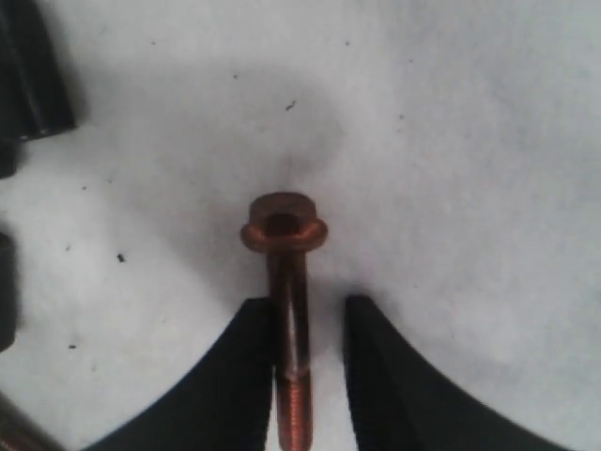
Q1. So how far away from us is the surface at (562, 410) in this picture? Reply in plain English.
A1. Seen from the camera, the surface at (562, 410) lies at a depth of 118 millimeters.

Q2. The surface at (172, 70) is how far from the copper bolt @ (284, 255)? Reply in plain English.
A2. The distance from the copper bolt @ (284, 255) to the surface at (172, 70) is 52 millimeters.

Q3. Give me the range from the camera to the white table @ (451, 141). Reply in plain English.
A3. From the viewpoint of this photo, the white table @ (451, 141) is 105 millimeters away.

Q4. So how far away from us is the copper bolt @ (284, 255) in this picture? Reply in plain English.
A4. From where the picture was taken, the copper bolt @ (284, 255) is about 108 millimeters away.

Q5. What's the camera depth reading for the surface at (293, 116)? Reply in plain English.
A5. The image puts the surface at (293, 116) at a depth of 110 millimeters.

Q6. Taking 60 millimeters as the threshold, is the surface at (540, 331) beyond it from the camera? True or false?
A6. true

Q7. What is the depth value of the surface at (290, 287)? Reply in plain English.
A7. By my estimate, the surface at (290, 287) is 110 millimeters from the camera.

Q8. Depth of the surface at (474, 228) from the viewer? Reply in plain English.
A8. Looking through the camera, the surface at (474, 228) is about 110 millimeters away.

